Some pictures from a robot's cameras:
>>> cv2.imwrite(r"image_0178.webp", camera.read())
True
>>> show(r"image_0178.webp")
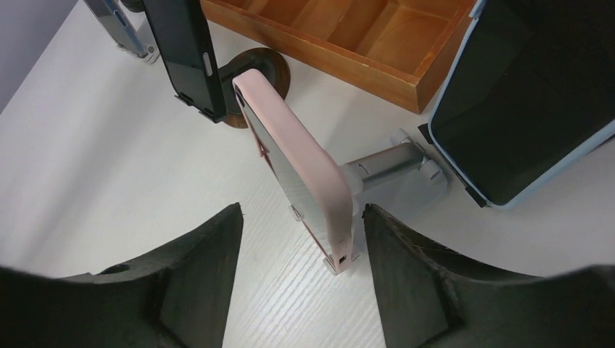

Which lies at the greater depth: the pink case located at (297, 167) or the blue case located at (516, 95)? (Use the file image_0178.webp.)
the blue case
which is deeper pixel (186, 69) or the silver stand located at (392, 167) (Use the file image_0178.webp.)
pixel (186, 69)
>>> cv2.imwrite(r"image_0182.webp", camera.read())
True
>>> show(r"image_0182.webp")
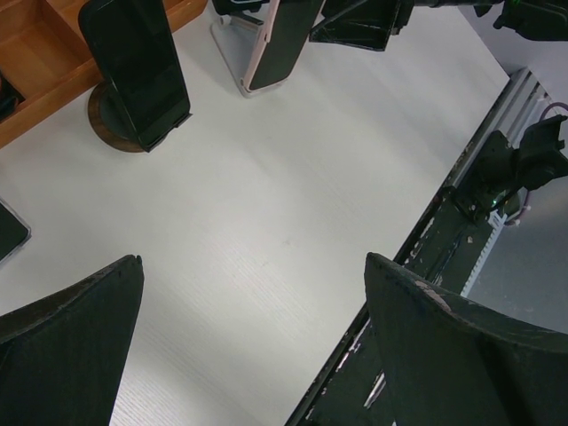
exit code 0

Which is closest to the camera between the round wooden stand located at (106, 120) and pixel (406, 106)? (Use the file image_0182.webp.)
the round wooden stand located at (106, 120)
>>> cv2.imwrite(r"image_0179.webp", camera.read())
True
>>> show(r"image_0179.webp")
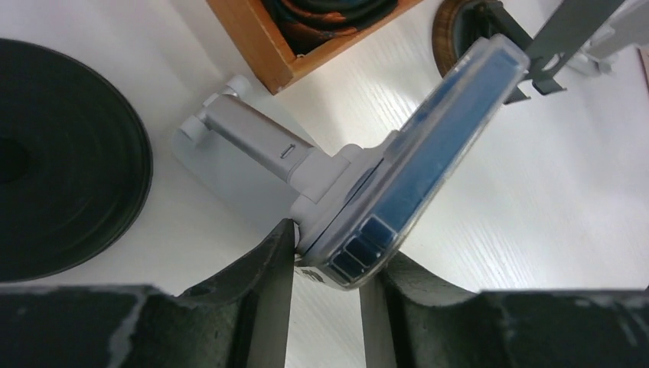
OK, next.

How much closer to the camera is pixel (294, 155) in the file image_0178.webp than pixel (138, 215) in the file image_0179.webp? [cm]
7 cm
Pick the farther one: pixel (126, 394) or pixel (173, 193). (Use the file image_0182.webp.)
pixel (173, 193)
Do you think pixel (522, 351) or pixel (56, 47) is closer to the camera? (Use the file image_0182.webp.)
pixel (522, 351)
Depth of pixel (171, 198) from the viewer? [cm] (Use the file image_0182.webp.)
44 cm
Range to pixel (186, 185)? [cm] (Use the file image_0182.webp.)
45 cm
